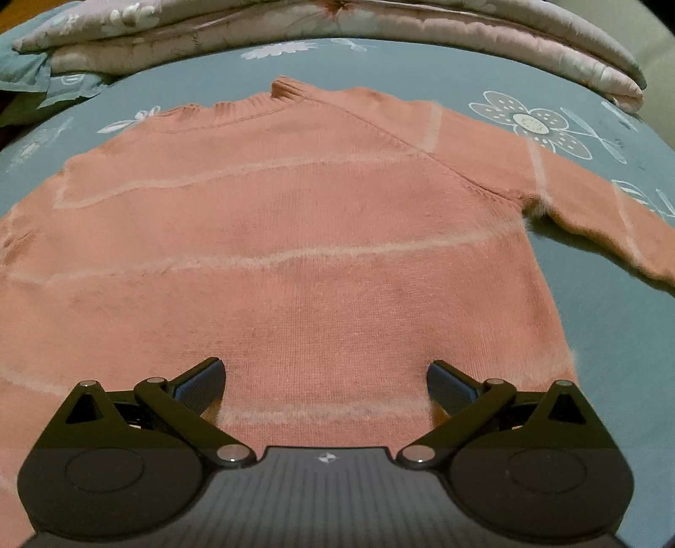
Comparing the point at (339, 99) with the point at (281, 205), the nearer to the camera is the point at (281, 205).
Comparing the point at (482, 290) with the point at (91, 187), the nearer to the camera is the point at (482, 290).
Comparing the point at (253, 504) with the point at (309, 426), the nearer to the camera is the point at (253, 504).
